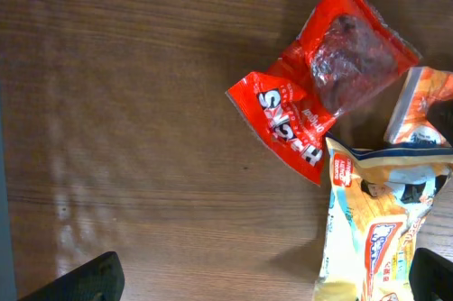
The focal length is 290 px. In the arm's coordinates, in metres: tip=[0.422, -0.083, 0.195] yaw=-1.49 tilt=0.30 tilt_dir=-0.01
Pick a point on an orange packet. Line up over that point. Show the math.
Orange packet: pixel (433, 86)
Spot straight below the gripper: (262, 164)
Offset right in the picture ~ 0.149 m
Offset up in the picture ~ 0.077 m
Picture right, in the arm's axes = (cos(yaw), sin(yaw)) = (cos(-1.49), sin(-1.49)) = (0.081, -0.997)
Picture up, in the arm's axes = (-sin(yaw), cos(yaw)) = (0.997, 0.081)
Move = offset right * picture right + offset up * picture up = 0.149 * (0.081, -0.997) + 0.077 * (0.997, 0.081) = (0.089, -0.142) m
Goal = tip + move = (0.422, -0.083) + (0.089, -0.142) = (0.511, -0.225) m
Distance to move = sqrt(0.089**2 + (-0.142)**2) = 0.168 m
Lined up before moving (within 0.02 m)? 0.168 >= 0.02, so no
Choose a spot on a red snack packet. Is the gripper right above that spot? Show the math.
Red snack packet: pixel (346, 58)
Spot straight below the gripper: (262, 164)
Offset right in the picture ~ 0.069 m
Offset up in the picture ~ 0.098 m
Picture right, in the arm's axes = (cos(yaw), sin(yaw)) = (cos(-1.49), sin(-1.49)) = (0.081, -0.997)
Picture up, in the arm's axes = (-sin(yaw), cos(yaw)) = (0.997, 0.081)
Move = offset right * picture right + offset up * picture up = 0.069 * (0.081, -0.997) + 0.098 * (0.997, 0.081) = (0.103, -0.061) m
Goal = tip + move = (0.422, -0.083) + (0.103, -0.061) = (0.525, -0.144) m
Distance to move = sqrt(0.103**2 + (-0.061)**2) = 0.120 m
Lined up (within 0.02 m)? 0.120 >= 0.02, so no
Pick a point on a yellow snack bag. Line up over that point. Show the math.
Yellow snack bag: pixel (389, 180)
Spot straight below the gripper: (262, 164)
Offset right in the picture ~ 0.107 m
Offset up in the picture ~ -0.004 m
Picture right, in the arm's axes = (cos(yaw), sin(yaw)) = (cos(-1.49), sin(-1.49)) = (0.081, -0.997)
Picture up, in the arm's axes = (-sin(yaw), cos(yaw)) = (0.997, 0.081)
Move = offset right * picture right + offset up * picture up = 0.107 * (0.081, -0.997) + (-0.004) * (0.997, 0.081) = (0.005, -0.107) m
Goal = tip + move = (0.422, -0.083) + (0.005, -0.107) = (0.427, -0.190) m
Distance to move = sqrt(0.005**2 + (-0.107)**2) = 0.107 m
Lined up before moving (within 0.02 m)? 0.107 >= 0.02, so no
